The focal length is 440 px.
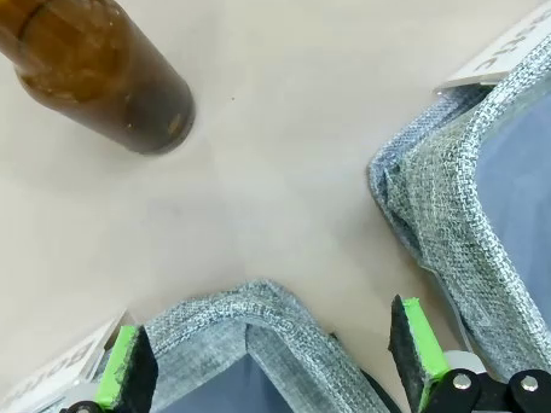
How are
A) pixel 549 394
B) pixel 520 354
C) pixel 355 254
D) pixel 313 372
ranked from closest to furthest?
pixel 549 394 → pixel 520 354 → pixel 313 372 → pixel 355 254

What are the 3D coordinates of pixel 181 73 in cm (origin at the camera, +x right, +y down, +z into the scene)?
(-5.8, -8.4, 26.0)

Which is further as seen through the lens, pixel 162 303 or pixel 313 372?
pixel 162 303

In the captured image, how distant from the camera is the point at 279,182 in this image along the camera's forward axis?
0.249 m

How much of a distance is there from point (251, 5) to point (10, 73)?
0.610 ft

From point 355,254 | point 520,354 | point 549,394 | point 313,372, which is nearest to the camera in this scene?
point 549,394

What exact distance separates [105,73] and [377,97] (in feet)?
0.512

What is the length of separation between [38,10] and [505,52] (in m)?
0.213

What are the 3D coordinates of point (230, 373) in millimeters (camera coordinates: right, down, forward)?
(-25, 97, 238)

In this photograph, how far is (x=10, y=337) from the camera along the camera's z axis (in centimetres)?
25.8

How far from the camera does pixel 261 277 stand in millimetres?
247

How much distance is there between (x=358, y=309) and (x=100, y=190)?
0.172 meters

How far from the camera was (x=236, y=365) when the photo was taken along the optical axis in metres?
0.238

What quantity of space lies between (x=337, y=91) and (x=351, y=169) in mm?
48

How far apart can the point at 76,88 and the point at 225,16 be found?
0.138 meters

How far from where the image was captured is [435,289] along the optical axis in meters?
0.235

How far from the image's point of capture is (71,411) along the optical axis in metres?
0.086

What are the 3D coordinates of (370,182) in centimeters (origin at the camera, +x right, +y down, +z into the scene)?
(5.4, -1.3, 24.5)

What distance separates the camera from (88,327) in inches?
9.94

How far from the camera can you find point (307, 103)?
251 millimetres

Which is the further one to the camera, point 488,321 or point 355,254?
point 355,254

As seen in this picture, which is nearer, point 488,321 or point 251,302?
point 488,321

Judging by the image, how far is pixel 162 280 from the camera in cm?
25.1
